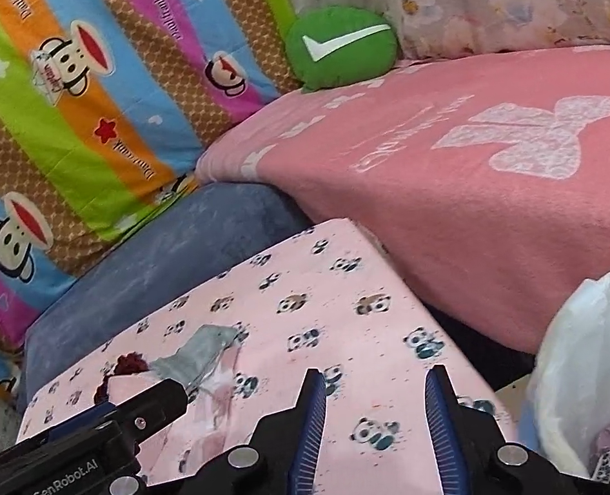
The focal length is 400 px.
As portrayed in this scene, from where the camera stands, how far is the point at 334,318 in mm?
386

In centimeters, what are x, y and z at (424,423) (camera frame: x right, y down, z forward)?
(8.0, 12.1, 24.7)

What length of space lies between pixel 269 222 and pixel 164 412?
0.677 meters

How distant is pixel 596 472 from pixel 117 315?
0.773m

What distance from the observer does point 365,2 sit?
112.8cm

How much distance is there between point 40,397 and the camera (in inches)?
22.22

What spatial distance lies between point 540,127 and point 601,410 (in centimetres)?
35.7

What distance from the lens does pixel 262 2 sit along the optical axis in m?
1.103

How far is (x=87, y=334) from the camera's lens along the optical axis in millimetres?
666

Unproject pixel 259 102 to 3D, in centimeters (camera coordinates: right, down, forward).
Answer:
(-15.3, -45.1, 119.3)

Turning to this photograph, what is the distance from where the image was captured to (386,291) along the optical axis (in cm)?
38.4

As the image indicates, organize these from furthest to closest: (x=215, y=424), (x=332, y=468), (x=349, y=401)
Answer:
(x=215, y=424), (x=349, y=401), (x=332, y=468)

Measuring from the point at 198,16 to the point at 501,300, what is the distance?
3.532 ft

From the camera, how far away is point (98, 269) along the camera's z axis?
965 mm

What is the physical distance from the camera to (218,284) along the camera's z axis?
1.824ft

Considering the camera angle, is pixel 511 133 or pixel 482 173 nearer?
pixel 482 173

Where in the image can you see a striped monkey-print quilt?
[49, 66]
